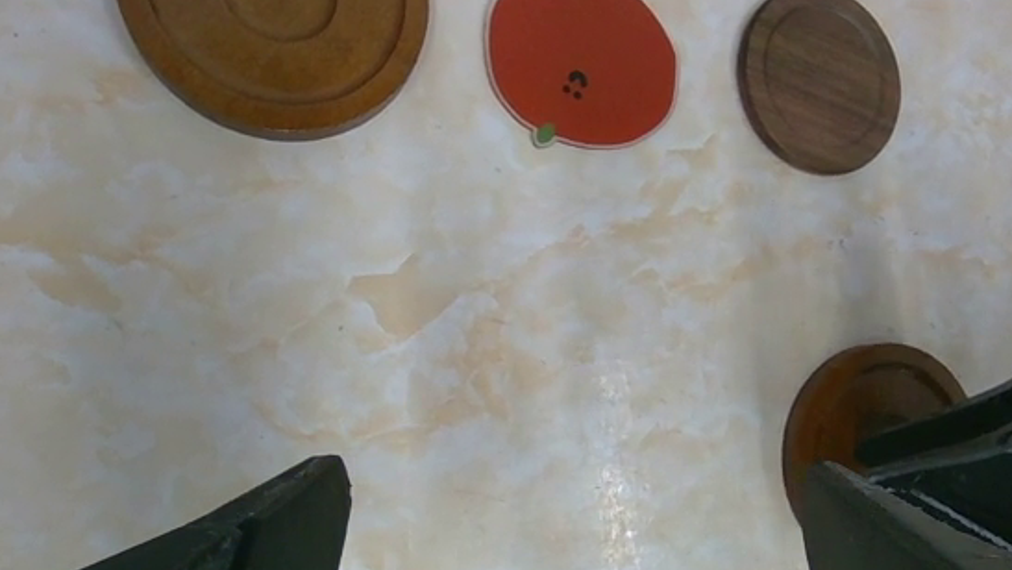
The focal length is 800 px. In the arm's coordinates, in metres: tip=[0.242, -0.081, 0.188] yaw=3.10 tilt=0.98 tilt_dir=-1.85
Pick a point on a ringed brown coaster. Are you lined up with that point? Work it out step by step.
Ringed brown coaster: at (274, 19)
Spot straight below the gripper: (418, 459)
Error right in the image ~ -0.059 m
Error up in the image ~ 0.162 m
Image right, in the arm's axes = (cos(yaw), sin(yaw)) = (cos(3.10), sin(3.10)) = (-0.999, 0.042)
Image up, in the arm's axes = (-sin(yaw), cos(yaw)) = (-0.042, -0.999)
Move = error right * image right + error up * image up = -0.059 * (-0.999, 0.042) + 0.162 * (-0.042, -0.999) = (0.052, -0.164) m
Goal = tip + move = (0.242, -0.081) + (0.052, -0.164) = (0.294, -0.245) m
Length of the move = sqrt(0.052**2 + (-0.164)**2) = 0.172 m
Lined up (within 0.02 m)? 0.172 >= 0.02, so no
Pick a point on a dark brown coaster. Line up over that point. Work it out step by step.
Dark brown coaster: at (879, 387)
Spot straight below the gripper: (418, 459)
Error right in the image ~ 0.220 m
Error up in the image ~ 0.034 m
Image right, in the arm's axes = (cos(yaw), sin(yaw)) = (cos(3.10), sin(3.10)) = (-0.999, 0.042)
Image up, in the arm's axes = (-sin(yaw), cos(yaw)) = (-0.042, -0.999)
Move = error right * image right + error up * image up = 0.220 * (-0.999, 0.042) + 0.034 * (-0.042, -0.999) = (-0.221, -0.025) m
Goal = tip + move = (0.242, -0.081) + (-0.221, -0.025) = (0.021, -0.106) m
Length of the move = sqrt((-0.221)**2 + (-0.025)**2) = 0.222 m
Lined up already (within 0.02 m)? 0.222 >= 0.02, so no
